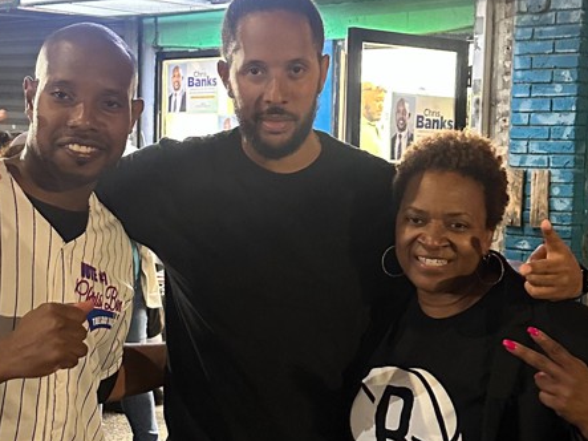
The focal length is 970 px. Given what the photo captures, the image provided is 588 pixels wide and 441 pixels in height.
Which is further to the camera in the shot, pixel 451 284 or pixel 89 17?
pixel 89 17

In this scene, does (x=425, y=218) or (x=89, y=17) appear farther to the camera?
(x=89, y=17)

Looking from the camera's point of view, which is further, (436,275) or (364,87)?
(364,87)

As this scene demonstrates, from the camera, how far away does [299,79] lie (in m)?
2.58

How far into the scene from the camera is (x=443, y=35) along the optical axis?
7.19 metres

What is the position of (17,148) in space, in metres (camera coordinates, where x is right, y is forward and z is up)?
(-0.96, 3.36, 0.25)

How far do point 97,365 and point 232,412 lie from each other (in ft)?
1.21

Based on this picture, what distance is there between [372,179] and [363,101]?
13.5 ft

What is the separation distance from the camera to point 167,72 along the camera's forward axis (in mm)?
8700

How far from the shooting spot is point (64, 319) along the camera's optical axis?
2007 mm

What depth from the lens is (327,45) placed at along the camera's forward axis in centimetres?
771

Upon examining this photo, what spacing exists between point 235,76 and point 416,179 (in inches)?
22.8

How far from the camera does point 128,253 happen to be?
2.58m

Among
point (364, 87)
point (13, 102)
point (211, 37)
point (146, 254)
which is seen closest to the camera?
point (146, 254)

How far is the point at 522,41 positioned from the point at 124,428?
3548mm

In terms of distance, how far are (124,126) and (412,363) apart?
917mm

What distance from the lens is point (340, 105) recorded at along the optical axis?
7300mm

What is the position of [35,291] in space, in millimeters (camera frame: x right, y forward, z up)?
(-586, 2192, -161)

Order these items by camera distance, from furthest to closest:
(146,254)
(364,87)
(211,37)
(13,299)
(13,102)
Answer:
(13,102) > (211,37) > (364,87) > (146,254) > (13,299)

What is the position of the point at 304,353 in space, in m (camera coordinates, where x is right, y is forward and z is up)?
(0.03, 2.50, -0.34)

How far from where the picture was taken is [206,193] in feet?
8.55

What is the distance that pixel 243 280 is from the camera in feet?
8.30

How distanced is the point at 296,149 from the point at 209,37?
657cm
